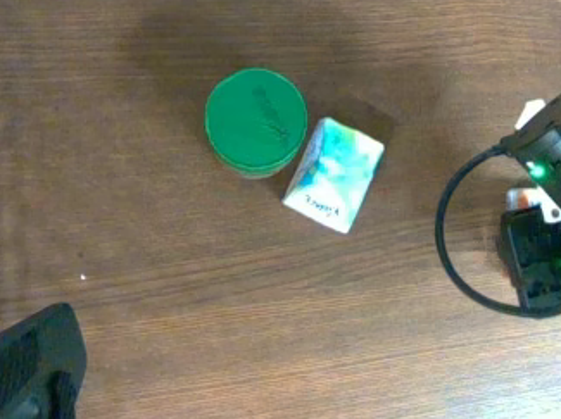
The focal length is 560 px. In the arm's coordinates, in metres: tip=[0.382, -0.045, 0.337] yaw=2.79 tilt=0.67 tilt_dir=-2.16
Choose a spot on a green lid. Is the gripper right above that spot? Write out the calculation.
Green lid: at (256, 114)
Going straight down, the gripper lands at: (276, 261)
Offset right in the picture ≈ -0.021 m
Offset up in the picture ≈ 0.096 m
Picture right, in the arm's axes = (cos(yaw), sin(yaw)) = (cos(2.79), sin(2.79)) = (-0.939, 0.344)
Picture up, in the arm's axes = (-sin(yaw), cos(yaw)) = (-0.344, -0.939)
Move = offset right × picture right + offset up × picture up = -0.021 × (-0.939, 0.344) + 0.096 × (-0.344, -0.939) = (-0.013, -0.097) m
Target = tip + move = (0.382, -0.045) + (-0.013, -0.097) = (0.369, -0.142) m
Distance to move = √((-0.013)² + (-0.097)²) = 0.098 m
Lined up (within 0.02 m)? 0.098 ≥ 0.02, so no
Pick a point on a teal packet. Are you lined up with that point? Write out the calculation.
Teal packet: at (334, 176)
Going straight down, the gripper lands at: (276, 261)
Offset right in the picture ≈ 0.037 m
Offset up in the picture ≈ 0.064 m
Picture right, in the arm's axes = (cos(yaw), sin(yaw)) = (cos(2.79), sin(2.79)) = (-0.939, 0.344)
Picture up, in the arm's axes = (-sin(yaw), cos(yaw)) = (-0.344, -0.939)
Move = offset right × picture right + offset up × picture up = 0.037 × (-0.939, 0.344) + 0.064 × (-0.344, -0.939) = (-0.057, -0.047) m
Target = tip + move = (0.382, -0.045) + (-0.057, -0.047) = (0.325, -0.092) m
Distance to move = √((-0.057)² + (-0.047)²) = 0.074 m
Lined up (within 0.02 m)? 0.074 ≥ 0.02, so no
